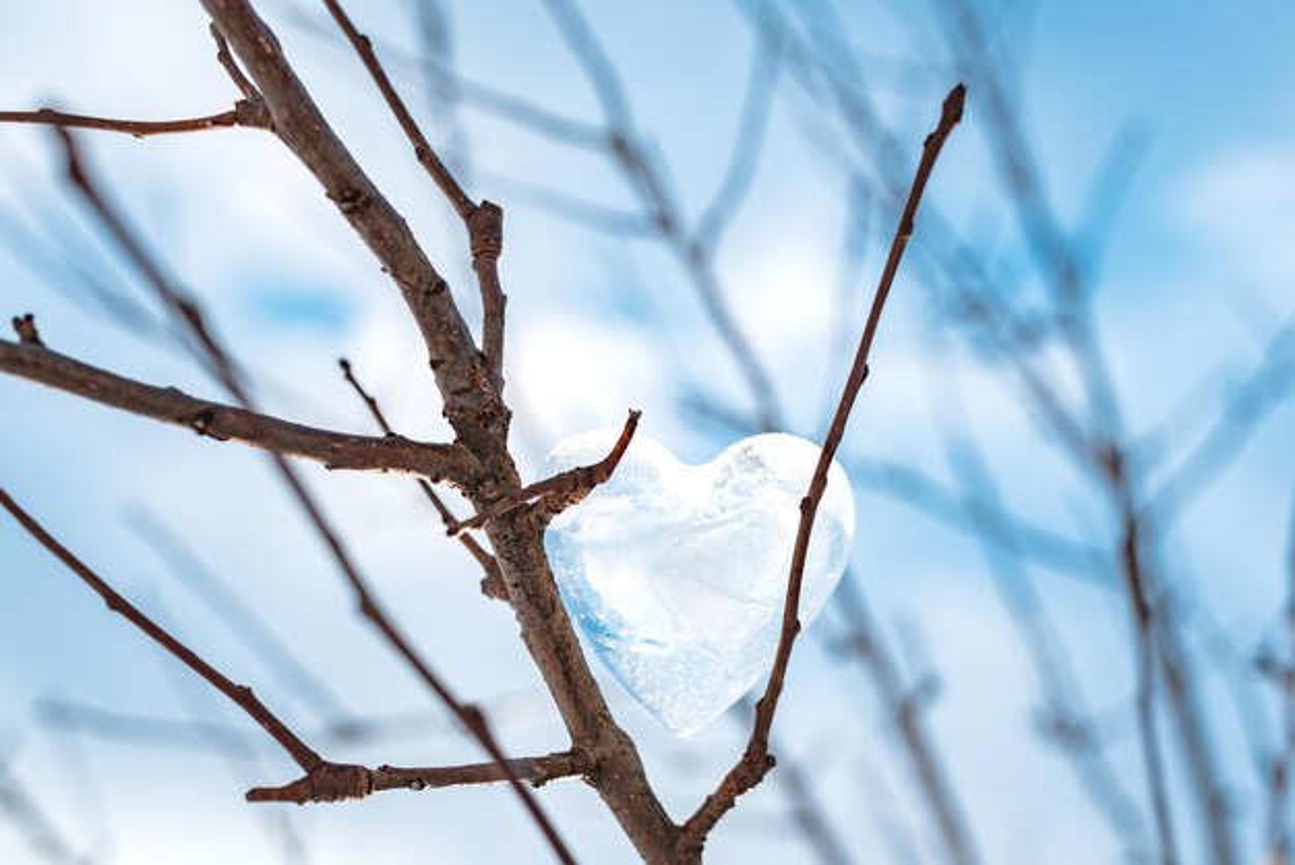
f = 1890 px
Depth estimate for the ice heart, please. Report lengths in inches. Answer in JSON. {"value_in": 11.9}
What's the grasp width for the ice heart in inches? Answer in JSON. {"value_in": 1.9}
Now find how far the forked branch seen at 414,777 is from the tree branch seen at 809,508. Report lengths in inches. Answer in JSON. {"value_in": 2.7}
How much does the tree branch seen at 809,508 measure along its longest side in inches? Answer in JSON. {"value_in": 4.8}
